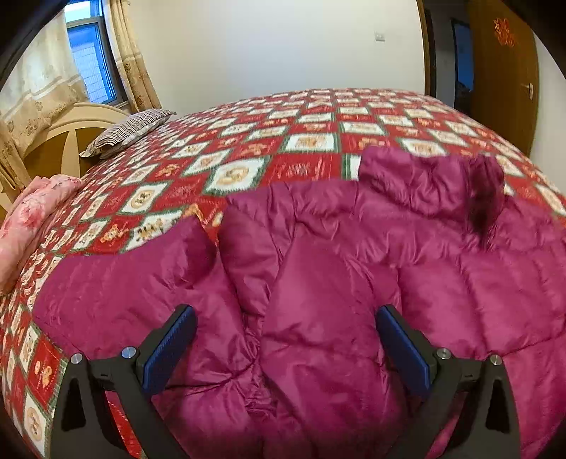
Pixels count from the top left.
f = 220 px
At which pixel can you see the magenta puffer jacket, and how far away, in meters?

(354,254), 0.14 m

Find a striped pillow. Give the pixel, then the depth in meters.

(131,129), 0.88 m

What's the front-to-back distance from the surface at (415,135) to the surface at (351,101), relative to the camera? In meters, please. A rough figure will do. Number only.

0.28

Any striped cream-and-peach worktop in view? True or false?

false

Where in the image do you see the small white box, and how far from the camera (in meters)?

not in view

